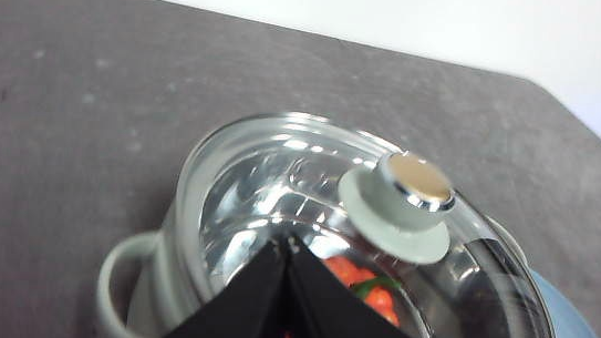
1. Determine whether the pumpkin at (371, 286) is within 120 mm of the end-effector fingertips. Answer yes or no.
no
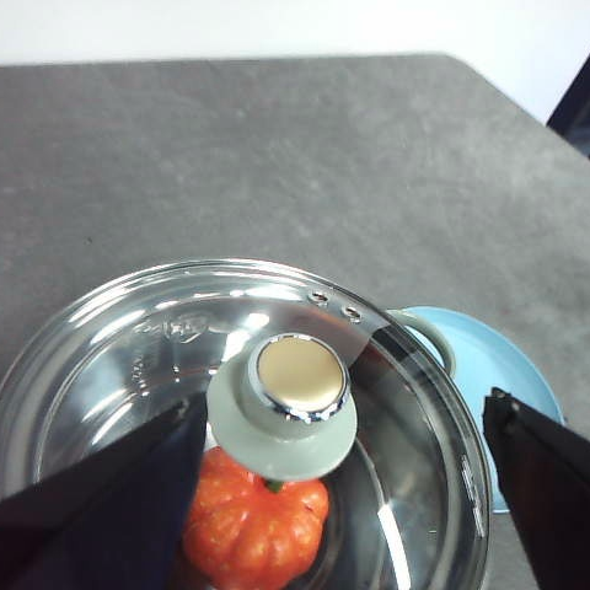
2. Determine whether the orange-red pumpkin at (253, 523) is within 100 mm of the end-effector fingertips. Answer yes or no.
no
